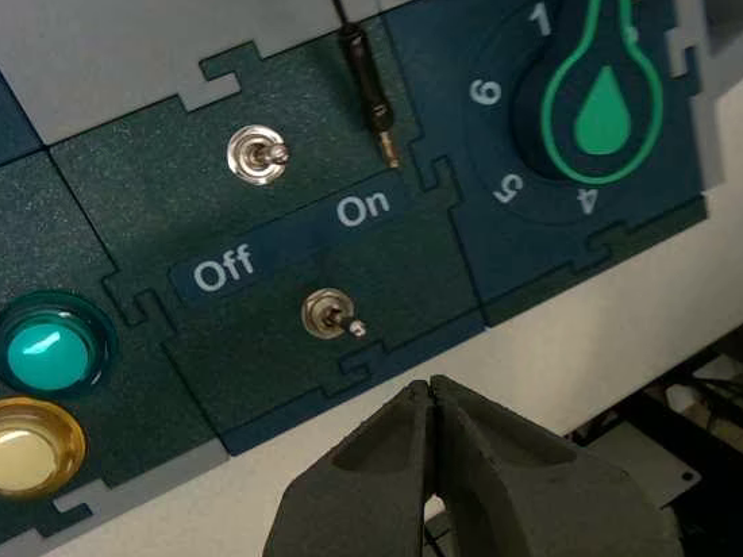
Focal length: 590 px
real distance the top switch at pixel 258,154 to the bottom switch at pixel 332,312: 5 cm
the top switch at pixel 258,154 physical width: 2 cm
